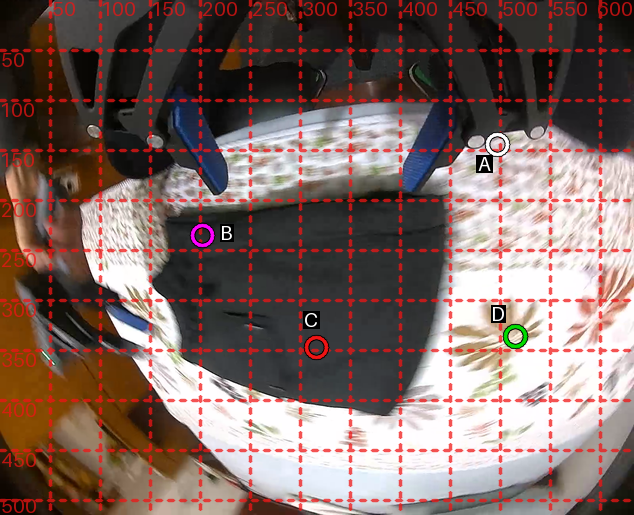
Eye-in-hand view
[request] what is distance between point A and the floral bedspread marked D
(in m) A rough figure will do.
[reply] 0.22
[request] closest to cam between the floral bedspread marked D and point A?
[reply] point A
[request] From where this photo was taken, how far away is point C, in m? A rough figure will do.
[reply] 0.20
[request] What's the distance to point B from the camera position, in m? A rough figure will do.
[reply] 0.23
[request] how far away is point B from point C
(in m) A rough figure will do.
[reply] 0.16
